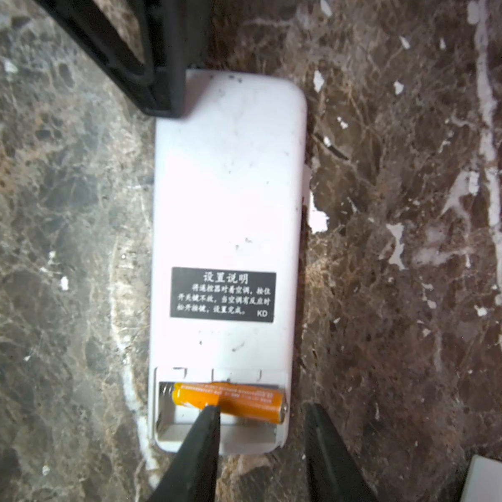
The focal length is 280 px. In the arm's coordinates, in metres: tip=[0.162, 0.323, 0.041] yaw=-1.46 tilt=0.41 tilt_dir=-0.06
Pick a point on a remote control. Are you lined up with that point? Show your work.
Remote control: at (231, 195)
Going straight down, the gripper lands at: (255, 414)
Gap right in the picture ≈ -0.008 m
Gap up in the picture ≈ 0.071 m
Picture right, in the arm's axes = (cos(yaw), sin(yaw)) = (cos(-1.46), sin(-1.46)) = (0.111, -0.994)
Picture up, in the arm's axes = (-sin(yaw), cos(yaw)) = (0.994, 0.111)
Move = gap right × picture right + gap up × picture up = -0.008 × (0.111, -0.994) + 0.071 × (0.994, 0.111) = (0.070, 0.016) m
Target = tip + move = (0.162, 0.323) + (0.070, 0.016) = (0.232, 0.339) m
Length of the move = √(0.070² + 0.016²) = 0.072 m
Lined up (within 0.02 m)? 0.072 ≥ 0.02, so no
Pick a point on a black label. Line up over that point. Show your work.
Black label: at (223, 294)
Going straight down, the gripper lands at: (255, 414)
Gap right in the picture ≈ -0.012 m
Gap up in the picture ≈ 0.040 m
Picture right, in the arm's axes = (cos(yaw), sin(yaw)) = (cos(-1.46), sin(-1.46)) = (0.111, -0.994)
Picture up, in the arm's axes = (-sin(yaw), cos(yaw)) = (0.994, 0.111)
Move = gap right × picture right + gap up × picture up = -0.012 × (0.111, -0.994) + 0.040 × (0.994, 0.111) = (0.038, 0.016) m
Target = tip + move = (0.162, 0.323) + (0.038, 0.016) = (0.200, 0.339) m
Length of the move = √(0.038² + 0.016²) = 0.041 m
Lined up already (within 0.02 m)? 0.041 ≥ 0.02, so no
